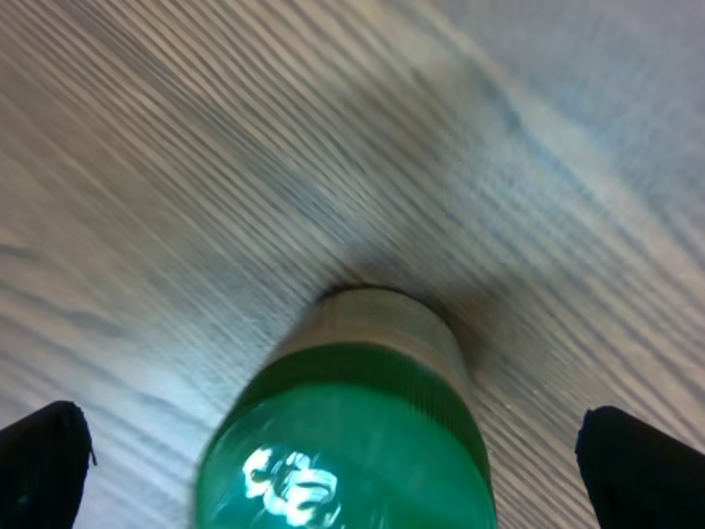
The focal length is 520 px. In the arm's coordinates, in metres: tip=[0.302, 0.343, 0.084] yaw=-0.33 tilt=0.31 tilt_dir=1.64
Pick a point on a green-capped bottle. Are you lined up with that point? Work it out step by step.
Green-capped bottle: pixel (346, 449)
Where the gripper would land: (342, 412)
Gap right in the picture ≈ 0.002 m
Gap up in the picture ≈ -0.005 m
Picture right, in the arm's axes = (cos(yaw), sin(yaw)) = (cos(-0.33), sin(-0.33)) = (0.946, -0.324)
Picture up, in the arm's axes = (-sin(yaw), cos(yaw)) = (0.324, 0.946)
Move = gap right · picture right + gap up · picture up = 0.002 · (0.946, -0.324) + (-0.005) · (0.324, 0.946) = (0.000, -0.005) m
Target = tip + move = (0.302, 0.343) + (0.000, -0.005) = (0.302, 0.338) m
Distance to move = √(0.000² + (-0.005)²) = 0.005 m
Lined up (within 0.02 m)? 0.005 < 0.02, so yes
